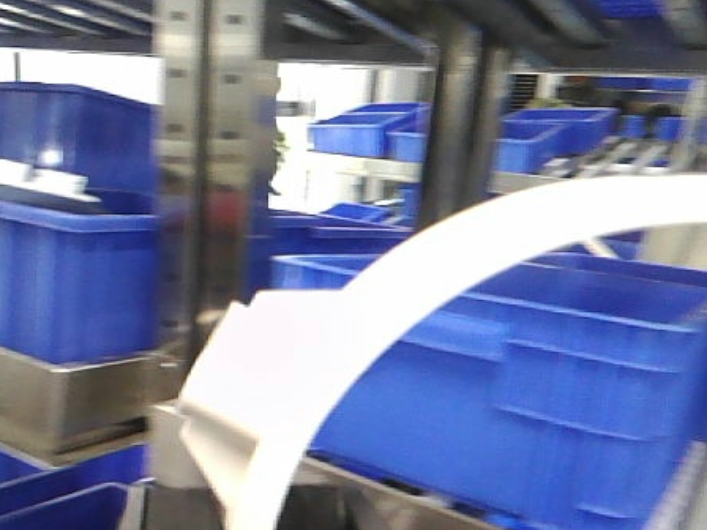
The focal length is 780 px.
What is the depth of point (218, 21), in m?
0.702
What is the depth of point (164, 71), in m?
0.743
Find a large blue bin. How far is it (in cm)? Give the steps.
Location: (51, 286)
Opposite edges: (7, 345), (14, 204)
Apparent size = √((14 − 7)² + (345 − 204)²) = 141 px
Physical size ≈ 14.7 cm
Distance = focal length × physical size ÷ apparent size = 780 × 14.7 ÷ 141 = 81.3 cm
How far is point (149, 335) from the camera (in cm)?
86.0
